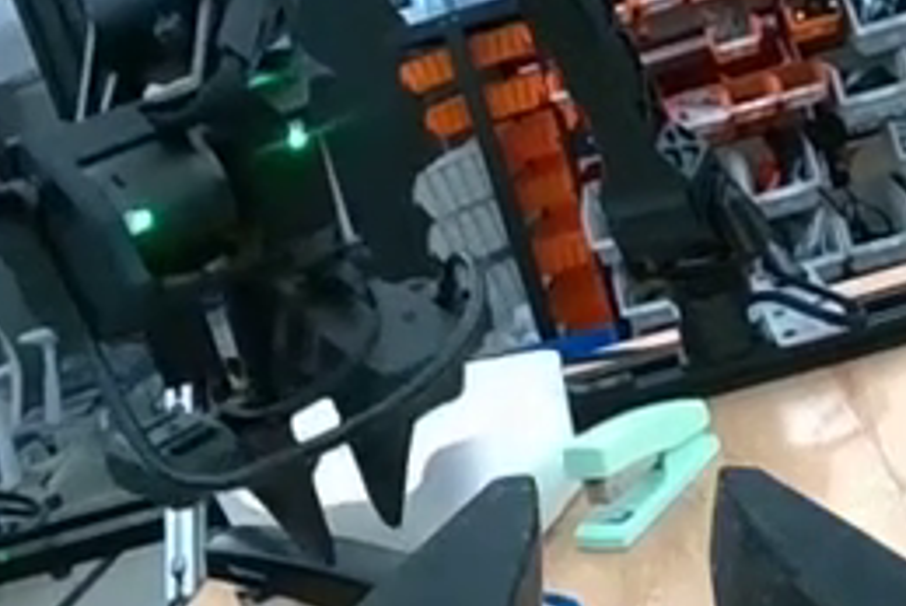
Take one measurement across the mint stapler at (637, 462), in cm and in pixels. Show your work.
Physical span ≈ 5.8 cm
Edge pixels: (622, 414), (656, 517)
Span in the image = √((656 − 622)² + (517 − 414)²) = 108 px
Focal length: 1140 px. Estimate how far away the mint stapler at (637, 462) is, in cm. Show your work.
Distance from the camera = focal length × physical span / span in the image = 1140 × 5.8 / 108 = 61.2 cm
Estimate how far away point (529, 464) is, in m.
0.634
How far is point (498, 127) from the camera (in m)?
2.790
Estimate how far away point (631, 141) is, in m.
0.701
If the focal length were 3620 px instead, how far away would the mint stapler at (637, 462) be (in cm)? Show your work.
Distance from the camera = focal length × physical span / span in the image = 3620 × 5.8 / 108 = 194.4 cm
